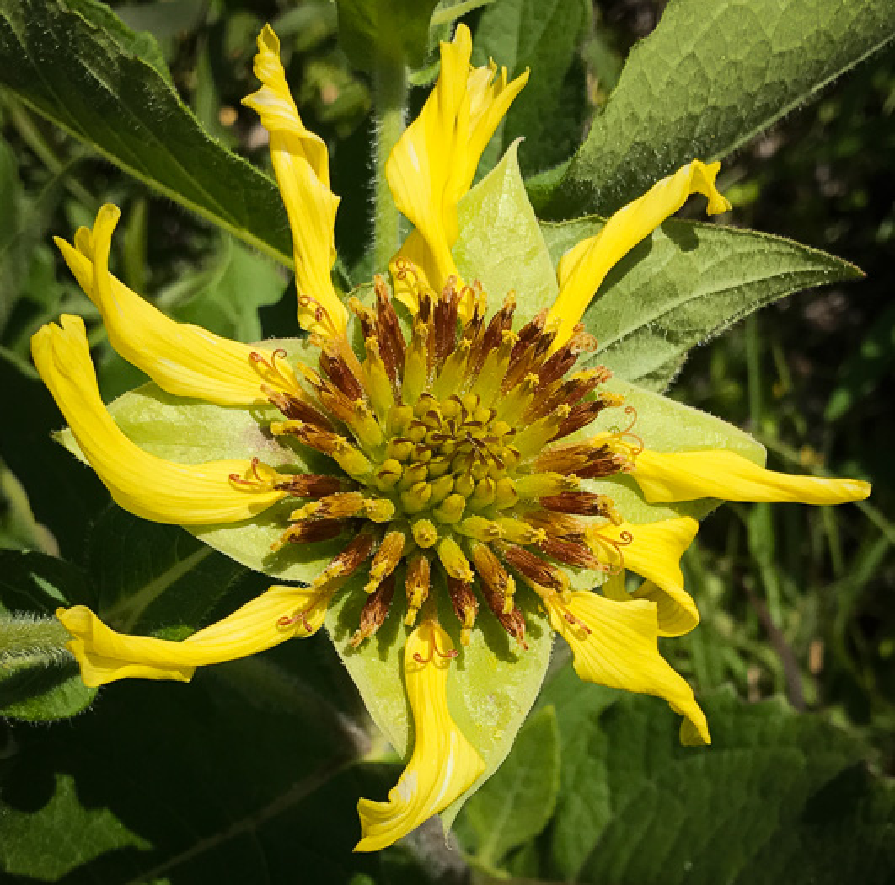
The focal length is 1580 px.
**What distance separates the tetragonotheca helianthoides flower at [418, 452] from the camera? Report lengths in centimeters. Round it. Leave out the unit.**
11

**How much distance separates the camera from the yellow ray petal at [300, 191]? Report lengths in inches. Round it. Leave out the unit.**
4

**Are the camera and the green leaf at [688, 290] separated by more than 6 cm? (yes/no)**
Yes

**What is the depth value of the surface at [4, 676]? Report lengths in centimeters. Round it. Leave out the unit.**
10

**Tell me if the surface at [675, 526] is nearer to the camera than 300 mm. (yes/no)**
Yes

